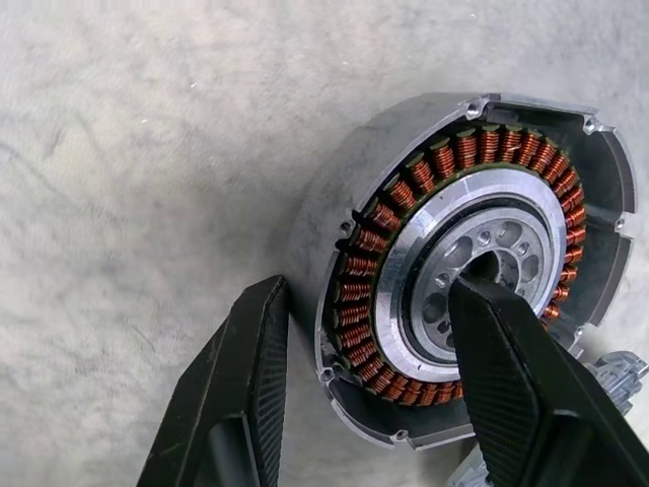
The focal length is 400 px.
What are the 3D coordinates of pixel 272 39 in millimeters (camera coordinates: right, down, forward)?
(-12, -49, 95)

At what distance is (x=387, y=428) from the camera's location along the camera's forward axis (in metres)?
0.107

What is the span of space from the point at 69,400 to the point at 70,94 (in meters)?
0.074

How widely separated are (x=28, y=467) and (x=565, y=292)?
0.518 feet

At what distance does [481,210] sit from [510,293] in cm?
2.6

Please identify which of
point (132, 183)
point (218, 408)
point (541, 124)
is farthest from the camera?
point (541, 124)

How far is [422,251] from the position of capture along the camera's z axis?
0.097 metres

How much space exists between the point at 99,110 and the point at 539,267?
0.118 meters

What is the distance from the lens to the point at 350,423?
102mm

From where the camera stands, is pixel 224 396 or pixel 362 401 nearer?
pixel 224 396

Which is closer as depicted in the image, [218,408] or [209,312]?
[218,408]

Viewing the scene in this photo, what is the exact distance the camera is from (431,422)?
11.8cm

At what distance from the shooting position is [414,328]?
10.5 cm

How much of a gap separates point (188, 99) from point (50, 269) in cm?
5.0

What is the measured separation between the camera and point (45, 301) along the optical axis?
0.302 ft

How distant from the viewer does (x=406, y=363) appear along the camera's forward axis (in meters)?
0.109

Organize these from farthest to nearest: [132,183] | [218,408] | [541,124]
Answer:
[541,124] > [132,183] > [218,408]

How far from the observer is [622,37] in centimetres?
13.7

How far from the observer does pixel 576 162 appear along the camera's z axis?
12.1 centimetres

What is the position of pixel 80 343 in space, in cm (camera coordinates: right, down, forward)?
(-5.9, 2.4, 9.7)

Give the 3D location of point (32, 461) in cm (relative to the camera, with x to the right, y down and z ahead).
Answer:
(-7.3, 5.4, 10.1)

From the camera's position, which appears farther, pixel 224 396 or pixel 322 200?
pixel 322 200
